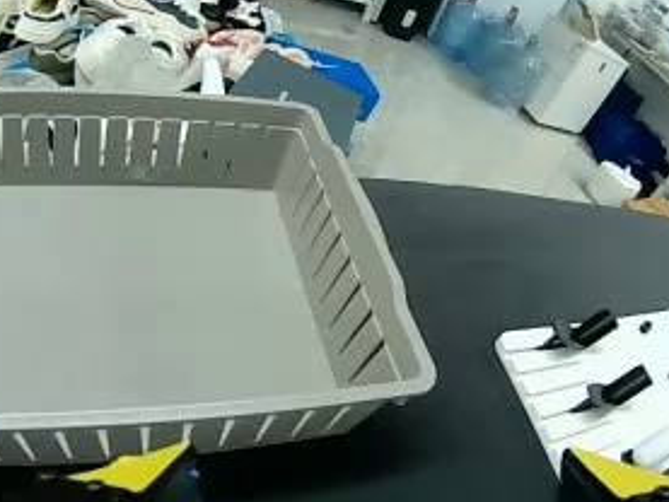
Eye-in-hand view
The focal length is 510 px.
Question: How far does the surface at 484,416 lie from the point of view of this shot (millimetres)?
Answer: 334 millimetres

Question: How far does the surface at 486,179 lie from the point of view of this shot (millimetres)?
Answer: 2193 millimetres

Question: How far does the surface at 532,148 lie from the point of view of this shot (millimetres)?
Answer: 2613 millimetres

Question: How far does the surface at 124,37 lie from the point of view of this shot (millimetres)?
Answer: 712 millimetres

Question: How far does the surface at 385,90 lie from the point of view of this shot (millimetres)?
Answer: 2465 millimetres

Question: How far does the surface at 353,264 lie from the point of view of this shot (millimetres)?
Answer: 311 millimetres

